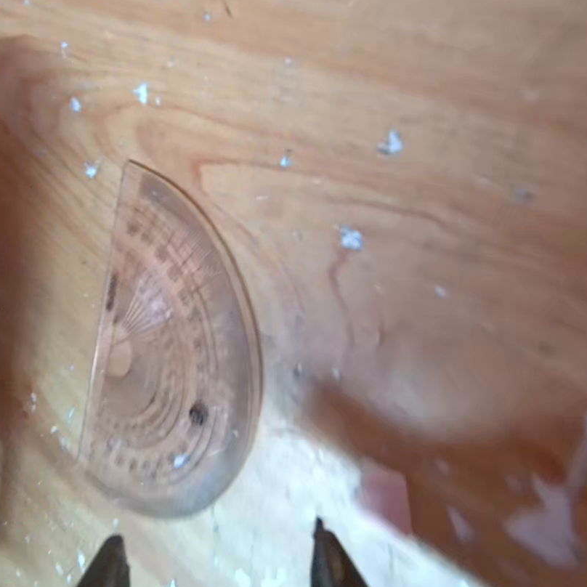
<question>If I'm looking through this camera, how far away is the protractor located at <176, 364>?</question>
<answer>13.4 cm</answer>
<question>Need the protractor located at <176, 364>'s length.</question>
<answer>8.7 cm</answer>
